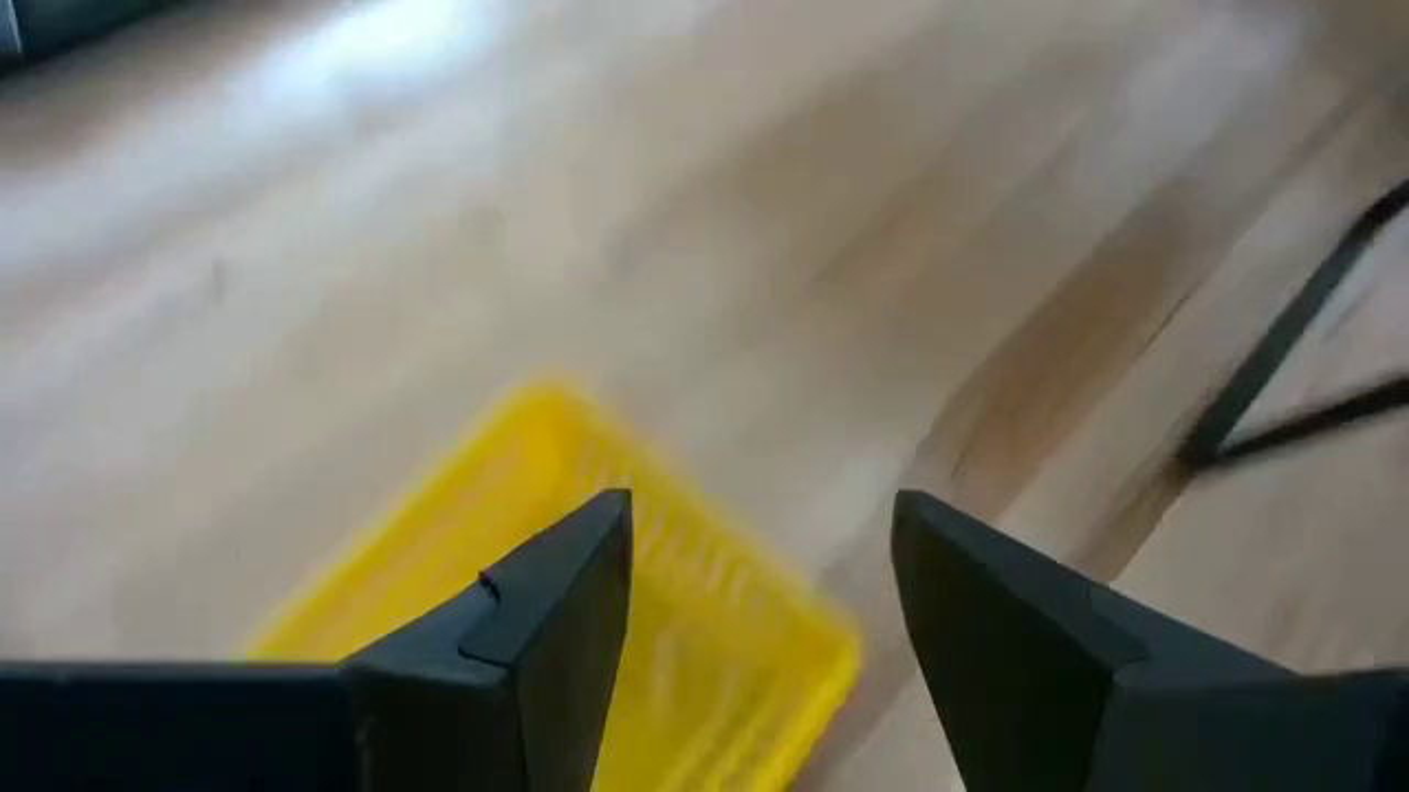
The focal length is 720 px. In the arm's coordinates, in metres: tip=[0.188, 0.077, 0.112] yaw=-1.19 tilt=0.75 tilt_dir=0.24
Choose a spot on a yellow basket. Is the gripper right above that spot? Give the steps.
Yellow basket: at (740, 656)
Spot straight below the gripper: (688, 615)
Gap right in the picture ≈ 0.016 m
Gap up in the picture ≈ -0.013 m
Picture right, in the arm's axes = (cos(yaw), sin(yaw)) = (cos(-1.19), sin(-1.19)) = (0.372, -0.928)
Picture up, in the arm's axes = (-sin(yaw), cos(yaw)) = (0.928, 0.372)
Move = gap right × picture right + gap up × picture up = 0.016 × (0.372, -0.928) + (-0.013) × (0.928, 0.372) = (-0.006, -0.020) m
Goal = tip + move = (0.188, 0.077) + (-0.006, -0.020) = (0.182, 0.057) m
Distance to move = √((-0.006)² + (-0.020)²) = 0.021 m
Lined up (within 0.02 m)? 0.021 ≥ 0.02, so no
